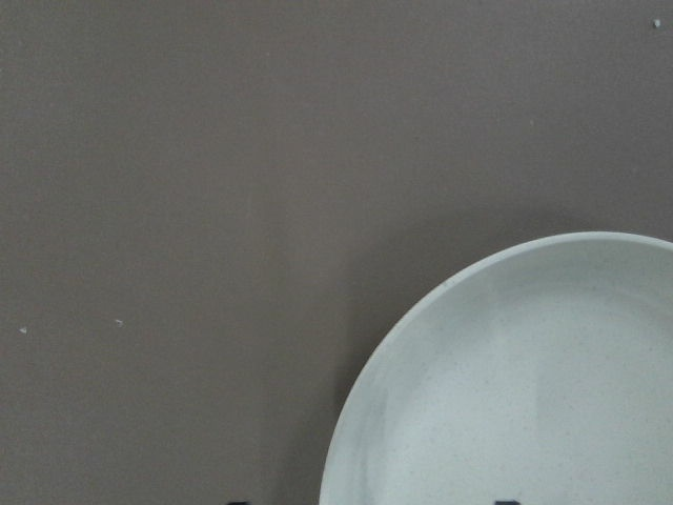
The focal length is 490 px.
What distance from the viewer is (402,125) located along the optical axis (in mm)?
194

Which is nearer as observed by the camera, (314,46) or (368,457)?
(368,457)

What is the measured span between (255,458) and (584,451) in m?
0.125

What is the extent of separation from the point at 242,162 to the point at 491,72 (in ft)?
0.350

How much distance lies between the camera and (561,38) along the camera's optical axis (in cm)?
20.1

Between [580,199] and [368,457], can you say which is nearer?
[368,457]

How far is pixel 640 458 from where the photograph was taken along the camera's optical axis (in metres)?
0.186

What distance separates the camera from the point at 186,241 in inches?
7.32

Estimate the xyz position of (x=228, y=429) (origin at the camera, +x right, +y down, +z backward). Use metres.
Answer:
(-0.040, 0.065, -0.183)

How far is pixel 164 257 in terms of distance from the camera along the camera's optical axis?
0.185 metres

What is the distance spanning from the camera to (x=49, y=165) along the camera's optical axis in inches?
7.24

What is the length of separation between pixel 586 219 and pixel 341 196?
3.91 inches

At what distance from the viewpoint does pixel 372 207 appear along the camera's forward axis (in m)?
0.192

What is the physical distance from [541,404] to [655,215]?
9.1 centimetres

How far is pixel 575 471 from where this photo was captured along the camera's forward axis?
18.5 cm

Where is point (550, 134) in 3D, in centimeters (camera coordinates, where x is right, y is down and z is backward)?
(8.6, -4.9, -19.8)

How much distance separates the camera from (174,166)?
18.7 centimetres

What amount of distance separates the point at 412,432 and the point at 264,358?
0.202 ft

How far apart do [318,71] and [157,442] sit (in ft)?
0.506

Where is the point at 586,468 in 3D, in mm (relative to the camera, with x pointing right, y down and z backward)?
(95, 81, -185)
